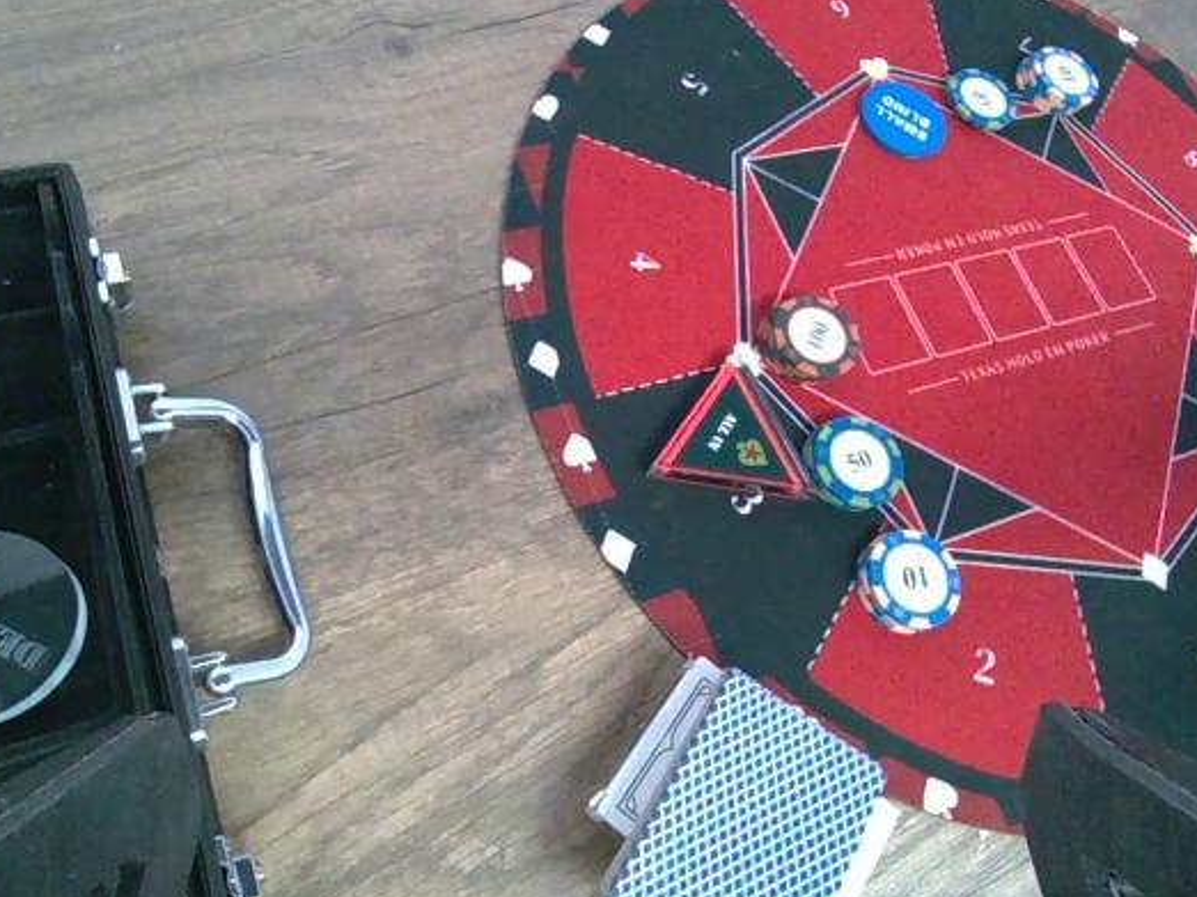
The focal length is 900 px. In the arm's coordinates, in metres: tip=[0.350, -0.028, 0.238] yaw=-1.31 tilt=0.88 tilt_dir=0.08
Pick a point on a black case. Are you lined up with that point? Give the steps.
Black case: at (1, 425)
Going straight down, the gripper lands at: (463, 822)
Error right in the image ≈ -0.167 m
Error up in the image ≈ 0.125 m
Image right, in the arm's axes = (cos(yaw), sin(yaw)) = (cos(-1.31), sin(-1.31)) = (0.258, -0.966)
Image up, in the arm's axes = (-sin(yaw), cos(yaw)) = (0.966, 0.258)
Move = error right · image right + error up · image up = -0.167 · (0.258, -0.966) + 0.125 · (0.966, 0.258) = (0.078, 0.194) m
Goal = tip + move = (0.350, -0.028) + (0.078, 0.194) = (0.428, 0.166) m
Distance to move = √(0.078² + 0.194²) = 0.209 m
Lined up (within 0.02 m)? 0.209 ≥ 0.02, so no
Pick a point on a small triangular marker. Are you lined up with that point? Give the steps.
Small triangular marker: at (728, 443)
Going straight down, the gripper lands at: (463, 822)
Error right in the image ≈ 0.099 m
Error up in the image ≈ 0.142 m
Image right, in the arm's axes = (cos(yaw), sin(yaw)) = (cos(-1.31), sin(-1.31)) = (0.258, -0.966)
Image up, in the arm's axes = (-sin(yaw), cos(yaw)) = (0.966, 0.258)
Move = error right · image right + error up · image up = 0.099 · (0.258, -0.966) + 0.142 · (0.966, 0.258) = (0.163, -0.059) m
Goal = tip + move = (0.350, -0.028) + (0.163, -0.059) = (0.513, -0.087) m
Distance to move = √(0.163² + (-0.059)²) = 0.173 m
Lined up (within 0.02 m)? 0.173 ≥ 0.02, so no
